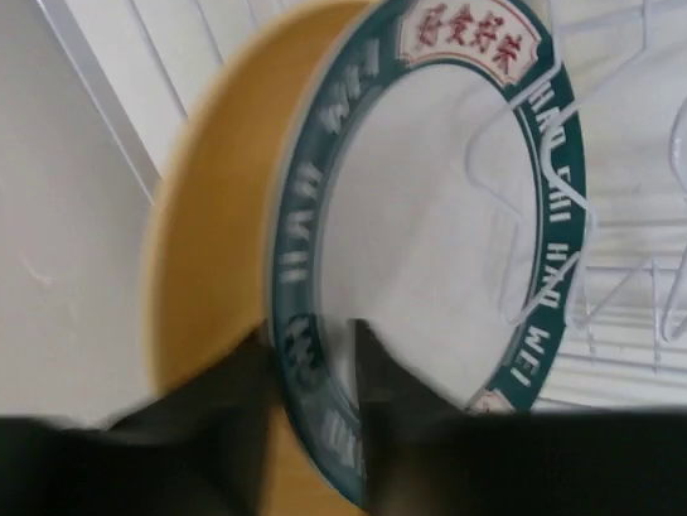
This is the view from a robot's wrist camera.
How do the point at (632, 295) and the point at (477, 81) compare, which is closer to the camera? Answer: The point at (477, 81).
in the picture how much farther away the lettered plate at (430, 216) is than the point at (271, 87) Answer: Roughly 49 mm.
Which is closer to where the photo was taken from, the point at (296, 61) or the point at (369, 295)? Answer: The point at (296, 61).
